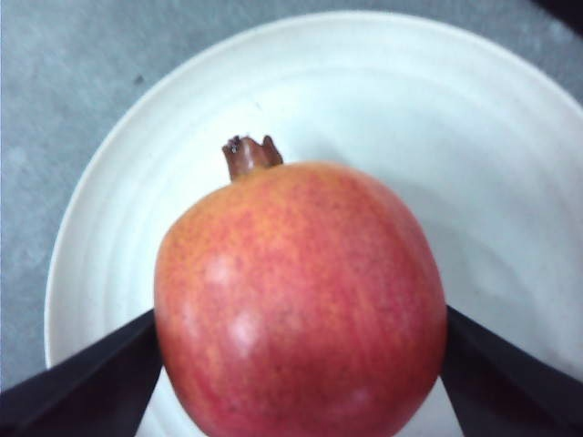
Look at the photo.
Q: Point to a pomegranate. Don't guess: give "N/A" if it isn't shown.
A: (301, 301)
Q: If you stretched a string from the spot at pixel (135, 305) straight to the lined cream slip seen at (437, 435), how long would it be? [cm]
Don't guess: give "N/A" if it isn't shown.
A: N/A
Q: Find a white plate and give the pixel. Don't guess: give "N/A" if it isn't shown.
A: (410, 109)
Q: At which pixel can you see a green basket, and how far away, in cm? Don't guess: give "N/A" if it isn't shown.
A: N/A
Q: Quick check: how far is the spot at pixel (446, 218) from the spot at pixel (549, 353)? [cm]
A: 5.6 centimeters
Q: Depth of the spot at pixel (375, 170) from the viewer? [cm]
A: 16.7 centimeters
